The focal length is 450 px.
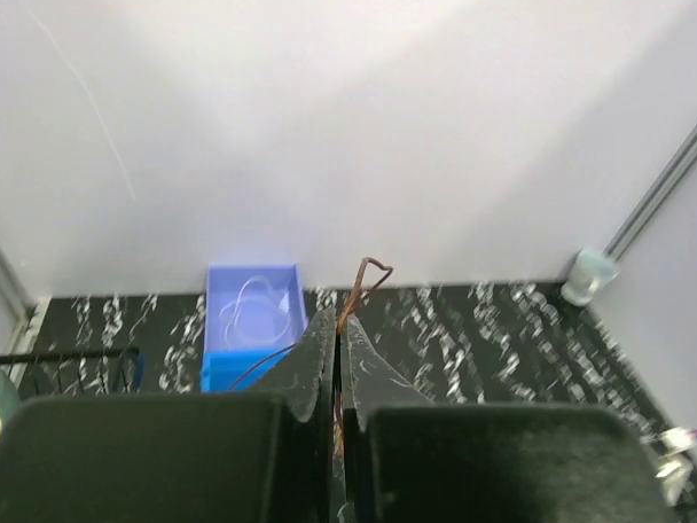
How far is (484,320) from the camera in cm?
92.2

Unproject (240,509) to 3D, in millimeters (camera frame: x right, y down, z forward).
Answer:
(-7, 17, 29)

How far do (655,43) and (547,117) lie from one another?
174mm

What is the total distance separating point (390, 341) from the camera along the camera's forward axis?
0.852 metres

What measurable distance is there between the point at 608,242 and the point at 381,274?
1.691ft

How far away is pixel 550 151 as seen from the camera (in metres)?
0.773

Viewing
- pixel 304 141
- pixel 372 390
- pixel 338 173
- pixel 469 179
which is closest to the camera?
pixel 372 390

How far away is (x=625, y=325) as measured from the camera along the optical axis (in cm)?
95.1

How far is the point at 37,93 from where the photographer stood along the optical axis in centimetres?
55.9

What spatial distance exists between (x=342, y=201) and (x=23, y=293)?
589 millimetres

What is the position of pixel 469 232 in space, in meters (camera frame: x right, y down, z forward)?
(0.238, -0.058, 0.881)

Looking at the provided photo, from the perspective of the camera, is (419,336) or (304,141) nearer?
(304,141)

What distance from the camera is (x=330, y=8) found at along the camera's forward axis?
0.554 m

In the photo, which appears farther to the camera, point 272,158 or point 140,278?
point 140,278

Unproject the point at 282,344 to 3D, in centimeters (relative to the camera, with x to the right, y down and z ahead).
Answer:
(-11.9, 15.0, 80.4)

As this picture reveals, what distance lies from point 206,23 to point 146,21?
0.069m

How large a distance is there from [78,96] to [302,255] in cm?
42.9

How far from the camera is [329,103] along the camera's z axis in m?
0.641

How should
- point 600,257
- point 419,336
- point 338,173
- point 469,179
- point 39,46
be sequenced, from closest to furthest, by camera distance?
point 39,46, point 338,173, point 469,179, point 419,336, point 600,257

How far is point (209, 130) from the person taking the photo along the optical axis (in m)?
0.635

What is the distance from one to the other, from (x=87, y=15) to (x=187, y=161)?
0.697 ft

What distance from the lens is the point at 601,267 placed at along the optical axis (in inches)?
38.26

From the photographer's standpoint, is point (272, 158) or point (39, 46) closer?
point (39, 46)
